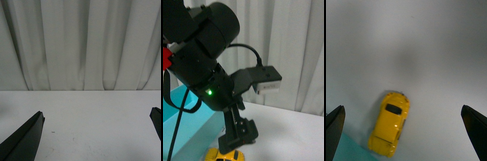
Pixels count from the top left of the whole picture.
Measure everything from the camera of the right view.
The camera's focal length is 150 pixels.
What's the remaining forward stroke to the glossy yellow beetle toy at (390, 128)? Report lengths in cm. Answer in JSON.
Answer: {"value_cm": 6.4}
